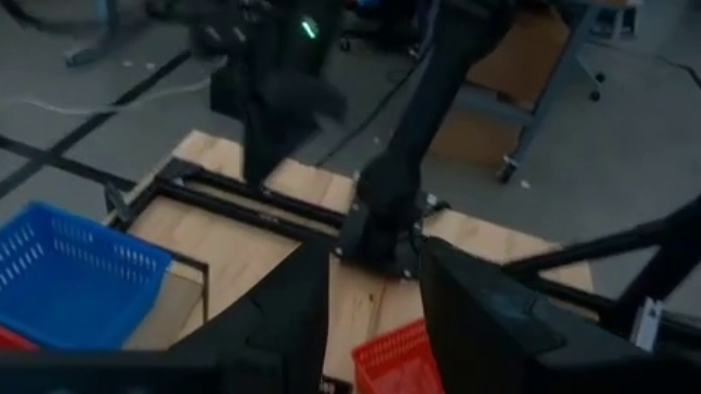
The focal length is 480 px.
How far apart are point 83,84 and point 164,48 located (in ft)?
1.967

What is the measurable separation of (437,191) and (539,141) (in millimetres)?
940

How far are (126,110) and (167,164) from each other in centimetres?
177.5

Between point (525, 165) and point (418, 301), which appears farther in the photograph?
point (525, 165)

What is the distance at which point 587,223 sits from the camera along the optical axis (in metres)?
2.338

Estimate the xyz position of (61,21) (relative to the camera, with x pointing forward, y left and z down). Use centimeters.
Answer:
(286.1, 178.7, -108.3)

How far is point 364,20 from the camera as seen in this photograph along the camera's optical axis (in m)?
3.401

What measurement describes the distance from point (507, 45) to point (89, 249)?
2.047 meters

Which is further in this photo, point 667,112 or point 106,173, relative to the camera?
point 667,112

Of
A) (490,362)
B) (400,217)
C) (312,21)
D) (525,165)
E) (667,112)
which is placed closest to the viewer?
(490,362)

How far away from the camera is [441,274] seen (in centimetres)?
9.1

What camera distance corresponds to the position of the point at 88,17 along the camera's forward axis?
297.3cm

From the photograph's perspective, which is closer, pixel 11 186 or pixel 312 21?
pixel 312 21

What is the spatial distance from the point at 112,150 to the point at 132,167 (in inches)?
5.82

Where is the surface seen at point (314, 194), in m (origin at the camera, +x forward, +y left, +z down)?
(0.845, 0.065, -0.006)

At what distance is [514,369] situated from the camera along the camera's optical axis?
6.6 centimetres

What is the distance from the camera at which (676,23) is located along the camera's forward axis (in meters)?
5.311

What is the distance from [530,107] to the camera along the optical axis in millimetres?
2267

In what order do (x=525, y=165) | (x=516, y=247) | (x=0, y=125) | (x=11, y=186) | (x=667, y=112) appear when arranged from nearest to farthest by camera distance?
(x=516, y=247) → (x=11, y=186) → (x=0, y=125) → (x=525, y=165) → (x=667, y=112)

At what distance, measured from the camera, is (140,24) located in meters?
2.996

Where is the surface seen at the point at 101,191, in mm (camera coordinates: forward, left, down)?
(1903, 1003, -24)

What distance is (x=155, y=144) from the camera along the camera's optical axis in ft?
7.183

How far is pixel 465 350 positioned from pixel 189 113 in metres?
2.530
